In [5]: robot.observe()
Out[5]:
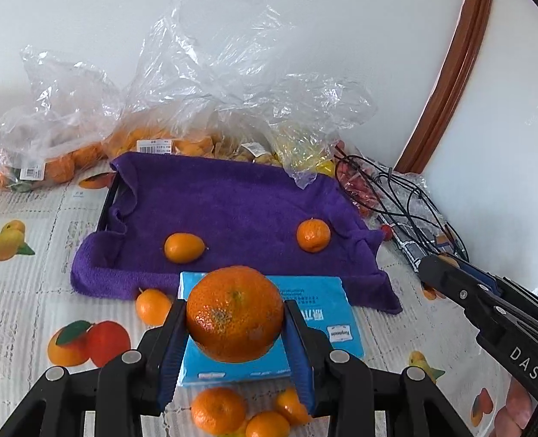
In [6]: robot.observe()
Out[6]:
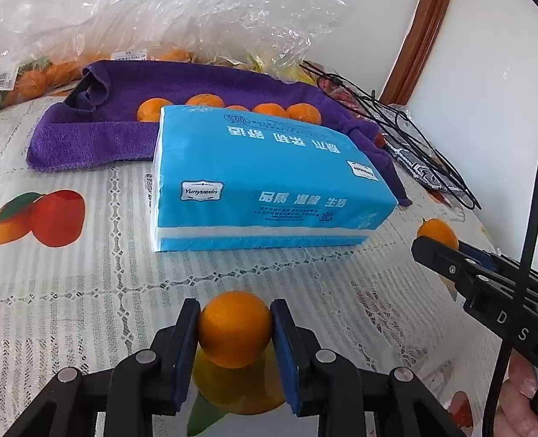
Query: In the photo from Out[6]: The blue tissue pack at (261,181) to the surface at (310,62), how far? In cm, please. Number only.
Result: 49.7
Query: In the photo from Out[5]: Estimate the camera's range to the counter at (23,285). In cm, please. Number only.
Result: 17.9
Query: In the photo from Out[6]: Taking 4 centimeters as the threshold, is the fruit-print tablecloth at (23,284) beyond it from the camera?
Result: Yes
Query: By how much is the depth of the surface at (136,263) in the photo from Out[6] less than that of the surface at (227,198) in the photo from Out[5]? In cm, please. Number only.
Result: 23.8
